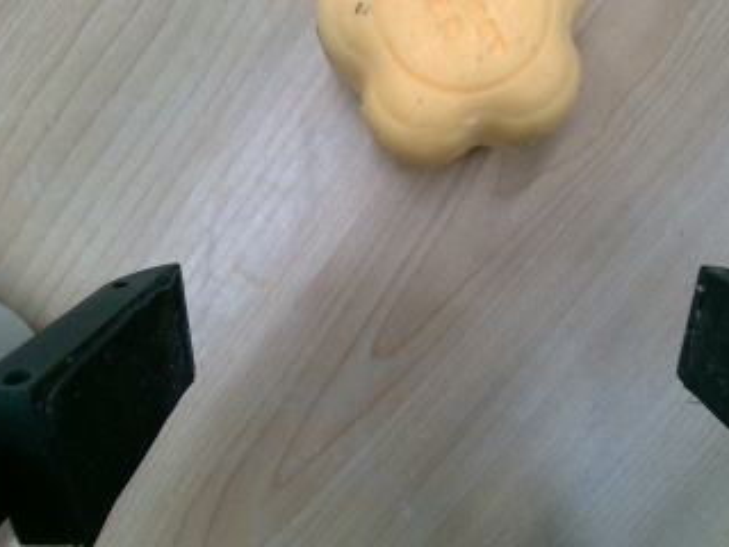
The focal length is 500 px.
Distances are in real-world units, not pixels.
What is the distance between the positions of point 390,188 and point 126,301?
3.32 inches

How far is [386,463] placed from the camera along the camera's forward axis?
0.482ft

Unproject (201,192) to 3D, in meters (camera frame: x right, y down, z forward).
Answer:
(-0.048, -0.024, 0.147)

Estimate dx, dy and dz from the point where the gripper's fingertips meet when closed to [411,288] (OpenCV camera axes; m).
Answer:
(0.000, 0.002, 0.032)

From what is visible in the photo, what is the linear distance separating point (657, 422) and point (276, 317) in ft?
0.38

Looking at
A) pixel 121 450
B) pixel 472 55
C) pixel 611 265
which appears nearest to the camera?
pixel 121 450

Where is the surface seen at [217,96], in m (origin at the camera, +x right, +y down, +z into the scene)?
(-0.043, -0.051, 0.145)

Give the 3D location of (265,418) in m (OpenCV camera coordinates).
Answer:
(-0.030, 0.043, 0.149)

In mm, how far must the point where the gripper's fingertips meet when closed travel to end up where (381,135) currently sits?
36

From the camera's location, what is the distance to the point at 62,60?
5.85 inches

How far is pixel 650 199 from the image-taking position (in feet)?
0.45

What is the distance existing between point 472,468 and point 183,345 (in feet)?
0.32

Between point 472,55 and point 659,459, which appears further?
point 659,459

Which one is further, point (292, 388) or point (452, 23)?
point (292, 388)

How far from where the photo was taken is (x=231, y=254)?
0.15m

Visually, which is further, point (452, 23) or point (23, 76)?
point (23, 76)

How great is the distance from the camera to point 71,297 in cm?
15.2

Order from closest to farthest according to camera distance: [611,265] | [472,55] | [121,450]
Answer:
1. [121,450]
2. [472,55]
3. [611,265]

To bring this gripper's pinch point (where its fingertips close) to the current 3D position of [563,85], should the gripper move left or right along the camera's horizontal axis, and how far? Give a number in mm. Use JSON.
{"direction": "right", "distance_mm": 30}

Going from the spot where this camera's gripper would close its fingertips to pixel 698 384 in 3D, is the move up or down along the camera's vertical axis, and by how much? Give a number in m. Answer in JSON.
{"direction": "down", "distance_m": 0.018}

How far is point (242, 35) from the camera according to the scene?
0.470 feet

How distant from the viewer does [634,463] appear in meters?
0.14

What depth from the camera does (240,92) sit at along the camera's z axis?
0.14m

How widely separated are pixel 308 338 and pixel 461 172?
0.07 meters

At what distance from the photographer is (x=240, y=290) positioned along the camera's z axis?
5.81 inches

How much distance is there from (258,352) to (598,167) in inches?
4.39
